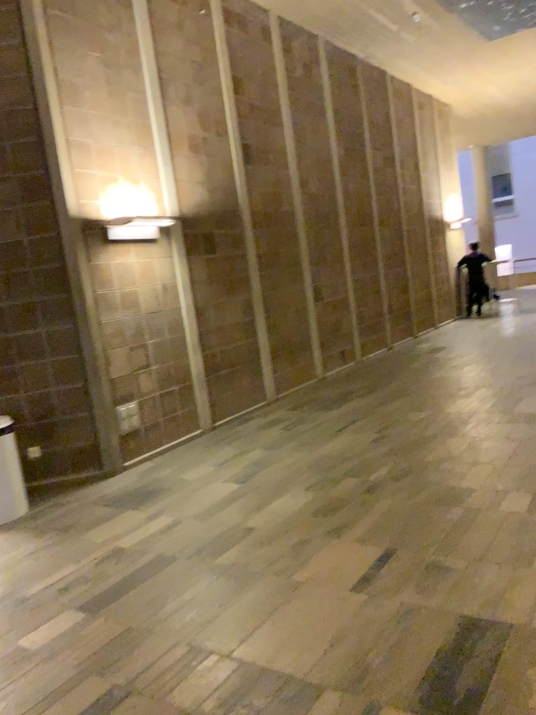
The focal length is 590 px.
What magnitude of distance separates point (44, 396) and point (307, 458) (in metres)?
2.18

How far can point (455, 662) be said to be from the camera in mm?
2141

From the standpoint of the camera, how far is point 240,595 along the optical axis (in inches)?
111

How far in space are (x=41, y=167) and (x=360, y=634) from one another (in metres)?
4.13

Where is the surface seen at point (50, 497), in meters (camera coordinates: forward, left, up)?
(4.68, 1.71, -1.16)

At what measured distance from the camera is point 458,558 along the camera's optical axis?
9.36 ft

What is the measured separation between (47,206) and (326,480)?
3081mm

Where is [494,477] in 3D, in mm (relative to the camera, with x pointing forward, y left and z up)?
(3779, -1449, -815)

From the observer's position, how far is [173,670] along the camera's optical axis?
7.60ft

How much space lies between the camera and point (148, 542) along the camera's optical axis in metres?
3.58

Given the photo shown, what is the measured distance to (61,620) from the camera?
2.82 m

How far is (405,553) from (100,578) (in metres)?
1.62

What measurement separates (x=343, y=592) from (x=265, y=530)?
87 centimetres

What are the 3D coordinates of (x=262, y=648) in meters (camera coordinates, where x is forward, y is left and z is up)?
(2.38, 0.02, -1.20)

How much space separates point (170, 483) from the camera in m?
4.61

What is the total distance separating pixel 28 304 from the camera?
4738 millimetres

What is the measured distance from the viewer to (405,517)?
3.40 metres

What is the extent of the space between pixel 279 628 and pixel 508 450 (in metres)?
2.47
